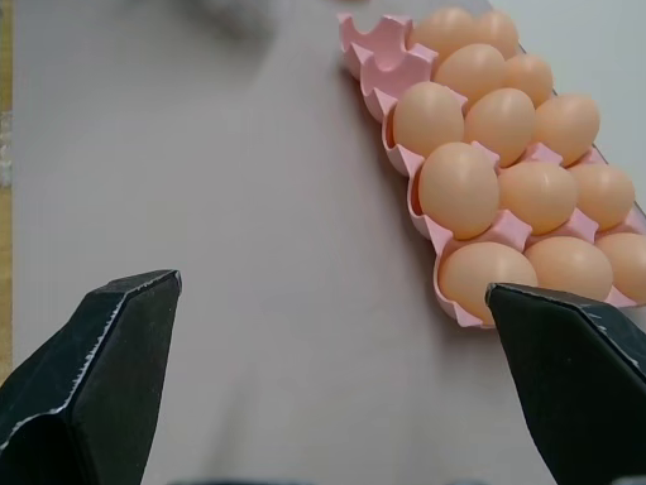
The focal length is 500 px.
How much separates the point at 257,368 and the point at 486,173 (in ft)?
0.480

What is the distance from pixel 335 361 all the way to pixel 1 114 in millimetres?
215

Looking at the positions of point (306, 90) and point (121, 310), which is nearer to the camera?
point (121, 310)

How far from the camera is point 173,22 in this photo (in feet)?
1.116

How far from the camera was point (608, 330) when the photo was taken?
0.071 m

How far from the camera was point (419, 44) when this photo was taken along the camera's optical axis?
0.330 m

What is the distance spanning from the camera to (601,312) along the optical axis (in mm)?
75

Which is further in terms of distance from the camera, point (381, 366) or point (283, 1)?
point (283, 1)

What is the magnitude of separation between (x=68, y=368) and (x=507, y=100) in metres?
0.287

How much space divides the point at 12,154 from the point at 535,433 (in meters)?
0.260

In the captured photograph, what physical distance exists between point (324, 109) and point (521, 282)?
168 millimetres

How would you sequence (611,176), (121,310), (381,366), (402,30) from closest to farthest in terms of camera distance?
(121,310), (381,366), (611,176), (402,30)

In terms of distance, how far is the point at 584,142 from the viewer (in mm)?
305

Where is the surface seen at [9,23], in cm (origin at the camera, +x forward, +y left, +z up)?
(30.1, 19.3, 13.5)

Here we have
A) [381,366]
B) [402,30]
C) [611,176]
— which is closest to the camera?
[381,366]

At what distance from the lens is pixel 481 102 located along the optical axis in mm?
298

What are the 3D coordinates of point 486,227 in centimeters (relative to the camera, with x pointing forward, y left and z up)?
(25.4, -8.2, 0.7)

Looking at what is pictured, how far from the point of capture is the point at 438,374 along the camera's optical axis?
231 millimetres

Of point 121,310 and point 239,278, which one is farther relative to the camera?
point 239,278

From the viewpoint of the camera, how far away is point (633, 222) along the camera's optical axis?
287 mm

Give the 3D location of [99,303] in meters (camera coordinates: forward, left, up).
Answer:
(0.072, 0.033, -0.009)

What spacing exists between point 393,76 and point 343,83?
3.7cm

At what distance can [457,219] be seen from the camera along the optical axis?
247 millimetres
